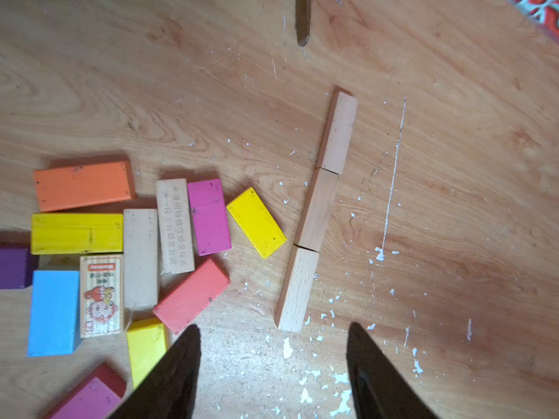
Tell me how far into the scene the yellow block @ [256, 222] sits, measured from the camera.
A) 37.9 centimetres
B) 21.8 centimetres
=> B) 21.8 centimetres
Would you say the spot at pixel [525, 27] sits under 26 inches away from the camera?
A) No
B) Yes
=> B) Yes
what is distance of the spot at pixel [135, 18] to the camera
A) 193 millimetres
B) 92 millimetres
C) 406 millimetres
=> A) 193 millimetres
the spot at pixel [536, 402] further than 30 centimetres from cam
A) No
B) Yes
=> B) Yes
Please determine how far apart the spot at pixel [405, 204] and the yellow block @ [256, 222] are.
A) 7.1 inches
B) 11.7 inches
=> A) 7.1 inches
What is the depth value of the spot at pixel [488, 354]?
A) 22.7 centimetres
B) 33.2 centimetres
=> B) 33.2 centimetres
